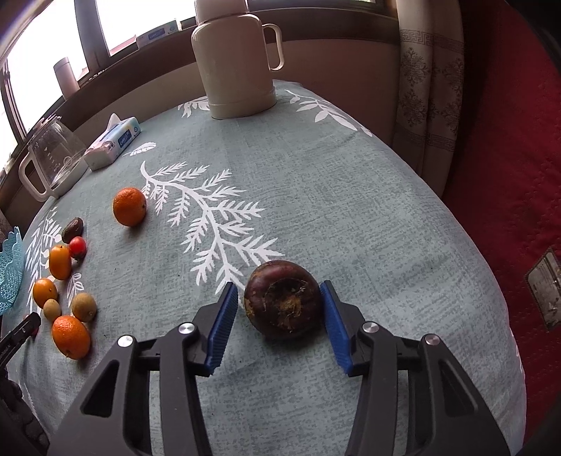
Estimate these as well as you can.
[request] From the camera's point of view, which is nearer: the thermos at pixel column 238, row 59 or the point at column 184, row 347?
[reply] The point at column 184, row 347
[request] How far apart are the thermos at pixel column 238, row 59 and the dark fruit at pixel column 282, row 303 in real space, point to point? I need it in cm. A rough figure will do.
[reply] 34 cm
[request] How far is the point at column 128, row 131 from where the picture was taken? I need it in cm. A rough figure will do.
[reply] 35 cm
